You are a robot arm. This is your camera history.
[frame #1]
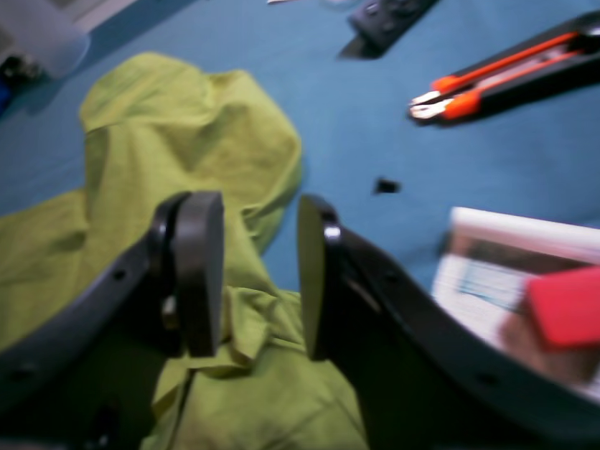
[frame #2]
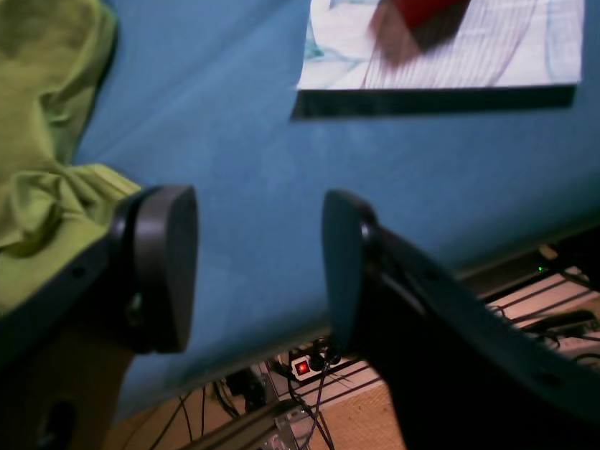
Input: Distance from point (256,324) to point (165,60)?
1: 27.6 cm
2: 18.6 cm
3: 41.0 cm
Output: 2
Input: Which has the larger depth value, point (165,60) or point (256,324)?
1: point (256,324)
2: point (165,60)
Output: 2
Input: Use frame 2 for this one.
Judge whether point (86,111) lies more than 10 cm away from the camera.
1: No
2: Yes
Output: 2
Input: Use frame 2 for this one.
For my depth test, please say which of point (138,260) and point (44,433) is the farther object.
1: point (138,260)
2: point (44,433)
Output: 1
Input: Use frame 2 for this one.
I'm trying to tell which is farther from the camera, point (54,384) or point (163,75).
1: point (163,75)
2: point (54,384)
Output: 1
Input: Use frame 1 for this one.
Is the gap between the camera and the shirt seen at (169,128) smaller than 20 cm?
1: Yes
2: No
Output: 2
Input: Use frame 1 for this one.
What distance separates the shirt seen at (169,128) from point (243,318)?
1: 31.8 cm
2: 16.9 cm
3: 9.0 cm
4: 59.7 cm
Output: 2
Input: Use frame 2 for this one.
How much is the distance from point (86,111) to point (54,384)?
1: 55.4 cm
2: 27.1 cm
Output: 2
